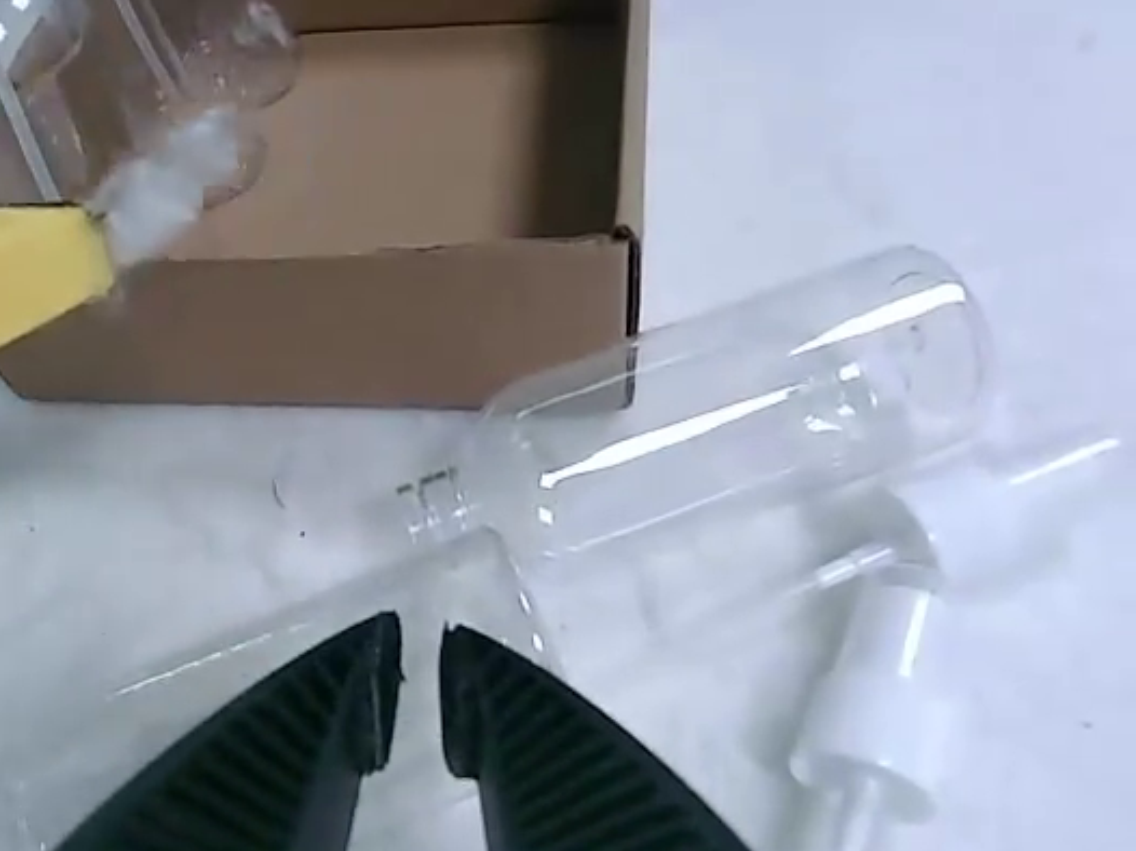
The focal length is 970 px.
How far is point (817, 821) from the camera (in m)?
0.176
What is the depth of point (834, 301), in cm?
23.9
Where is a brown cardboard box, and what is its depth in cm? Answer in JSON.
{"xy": [476, 145], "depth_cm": 27.8}
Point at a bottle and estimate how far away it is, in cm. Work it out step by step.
Position in the image: (841, 376)
Opposite edges: (402, 521), (982, 328)
Apparent size = √((982 − 402)² + (521 − 328)²) = 611 px
Real size ≈ 14.4 cm
Distance from the camera = focal length × real size / apparent size = 970 × 14.4 / 611 = 22.9 cm
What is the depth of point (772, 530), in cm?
20.8
